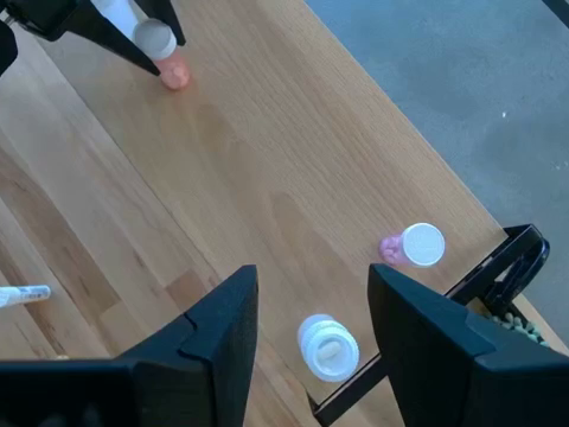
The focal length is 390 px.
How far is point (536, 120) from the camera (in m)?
1.400
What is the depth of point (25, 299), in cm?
37.7
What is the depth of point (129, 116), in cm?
30.4
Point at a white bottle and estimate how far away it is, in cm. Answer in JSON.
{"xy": [325, 345], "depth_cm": 22.6}
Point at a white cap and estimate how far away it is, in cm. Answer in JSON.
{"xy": [417, 244], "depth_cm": 23.6}
